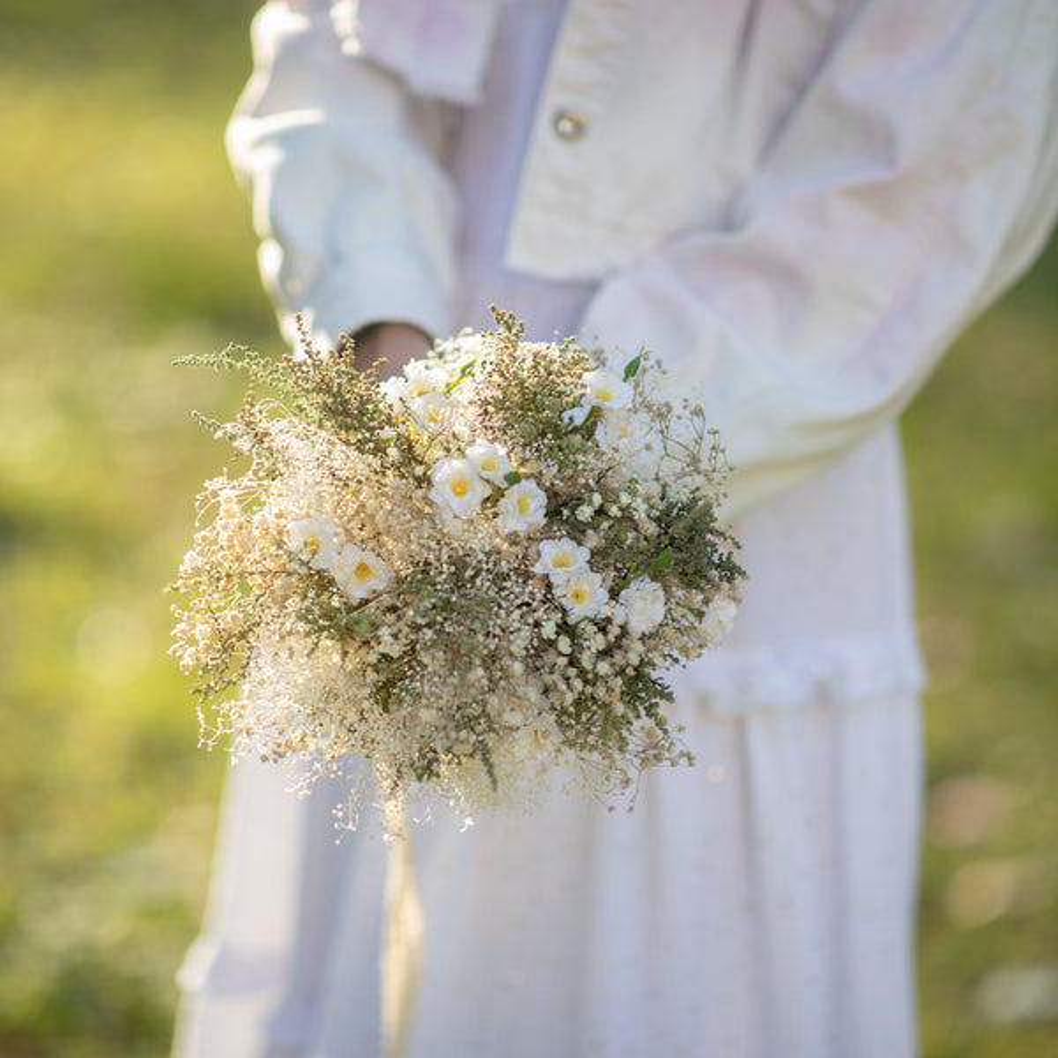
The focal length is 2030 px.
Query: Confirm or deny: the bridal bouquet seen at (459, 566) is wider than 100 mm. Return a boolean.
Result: true
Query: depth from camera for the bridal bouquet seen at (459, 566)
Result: 909 mm
